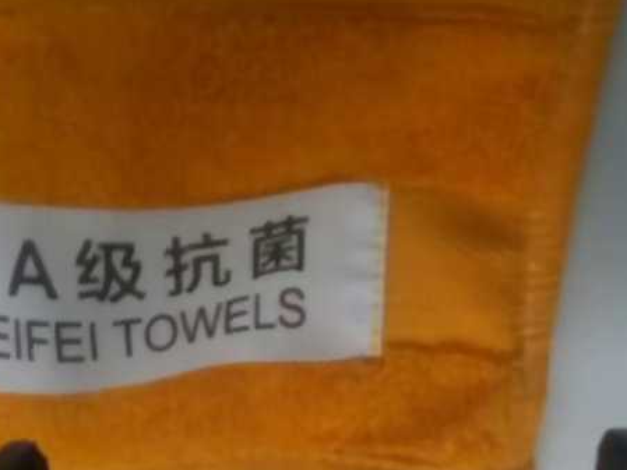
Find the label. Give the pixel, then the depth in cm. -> (140, 287), 13.3 cm
